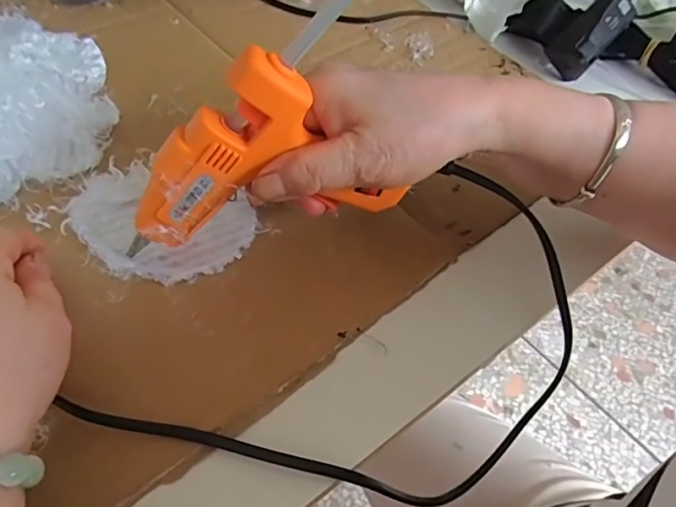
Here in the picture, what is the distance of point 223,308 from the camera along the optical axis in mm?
277

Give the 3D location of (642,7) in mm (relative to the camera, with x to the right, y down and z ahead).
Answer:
(289, -233, 499)

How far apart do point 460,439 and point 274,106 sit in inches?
13.05

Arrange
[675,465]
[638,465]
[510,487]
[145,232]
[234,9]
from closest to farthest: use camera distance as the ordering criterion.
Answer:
1. [675,465]
2. [145,232]
3. [510,487]
4. [234,9]
5. [638,465]

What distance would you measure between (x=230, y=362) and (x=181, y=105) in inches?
7.82

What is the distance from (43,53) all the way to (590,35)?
39.0 cm

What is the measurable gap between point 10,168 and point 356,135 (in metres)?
0.201

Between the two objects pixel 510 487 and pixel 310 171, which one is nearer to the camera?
pixel 310 171

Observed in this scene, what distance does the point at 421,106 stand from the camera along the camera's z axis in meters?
0.241

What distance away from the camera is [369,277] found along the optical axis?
0.985 ft

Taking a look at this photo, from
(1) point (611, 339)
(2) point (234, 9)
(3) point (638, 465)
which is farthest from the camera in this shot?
(1) point (611, 339)

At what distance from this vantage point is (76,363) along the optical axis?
253 millimetres

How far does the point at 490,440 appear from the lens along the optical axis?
0.454 metres

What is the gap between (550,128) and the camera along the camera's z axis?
25.9cm

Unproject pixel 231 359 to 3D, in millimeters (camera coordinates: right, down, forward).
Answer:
(-53, 53, 263)

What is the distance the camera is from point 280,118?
9.18 inches

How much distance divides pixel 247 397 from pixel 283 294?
59mm

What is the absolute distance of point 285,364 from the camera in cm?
26.6

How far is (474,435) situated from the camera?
449 mm

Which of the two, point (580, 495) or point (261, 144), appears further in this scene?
point (580, 495)

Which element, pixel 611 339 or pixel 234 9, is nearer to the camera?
pixel 234 9

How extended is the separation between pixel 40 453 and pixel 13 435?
2.23 inches

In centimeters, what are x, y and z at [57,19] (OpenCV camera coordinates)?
(-22.8, -19.0, 42.8)
